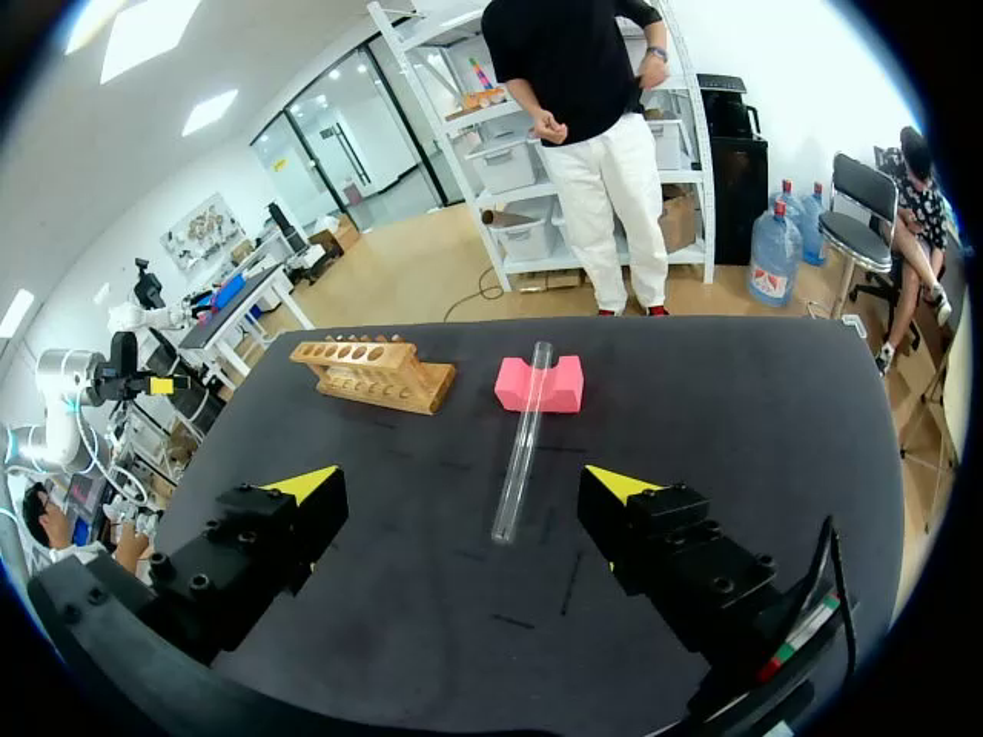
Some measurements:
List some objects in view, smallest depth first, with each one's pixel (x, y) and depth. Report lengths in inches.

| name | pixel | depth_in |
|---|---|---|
| clear glass test tube | [519, 467] | 11.3 |
| pink block | [564, 383] | 11.3 |
| wooden test tube rack | [364, 372] | 16.3 |
| white plastic bin | [667, 134] | 35.1 |
| cardboard box | [678, 220] | 46.8 |
| white metal shelf | [453, 128] | 47.1 |
| white plastic bin | [503, 163] | 49.7 |
| white metal shelf | [542, 188] | 50.6 |
| white plastic bin | [535, 240] | 61.0 |
| white metal shelf | [561, 258] | 61.9 |
| cardboard box | [244, 249] | 136.3 |
| cardboard box | [347, 235] | 150.2 |

